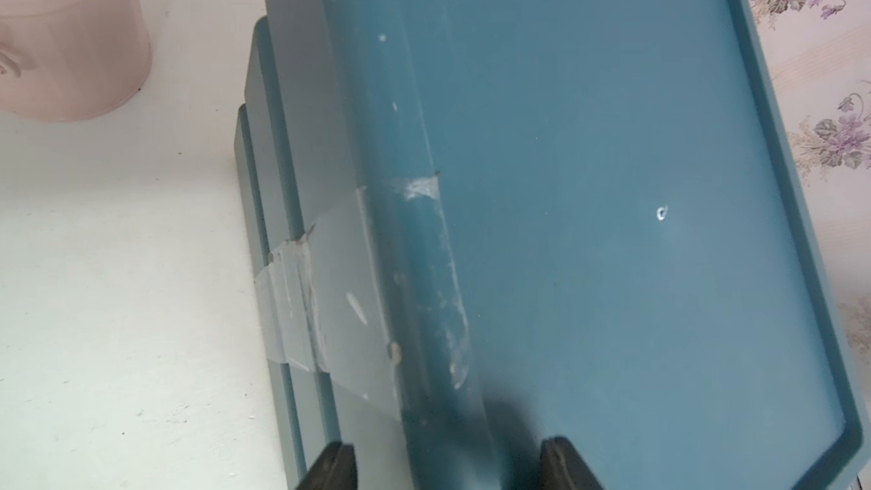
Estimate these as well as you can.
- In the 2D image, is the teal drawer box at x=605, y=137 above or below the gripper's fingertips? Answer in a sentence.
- The teal drawer box at x=605, y=137 appears above the gripper's fingertips in the 2D image.
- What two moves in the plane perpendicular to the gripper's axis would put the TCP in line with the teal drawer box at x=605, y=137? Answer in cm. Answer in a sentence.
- It's 5.0 cm right and 4.7 cm up in the gripper's frame.
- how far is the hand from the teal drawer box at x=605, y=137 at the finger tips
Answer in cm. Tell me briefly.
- Approximately 9.8 cm.
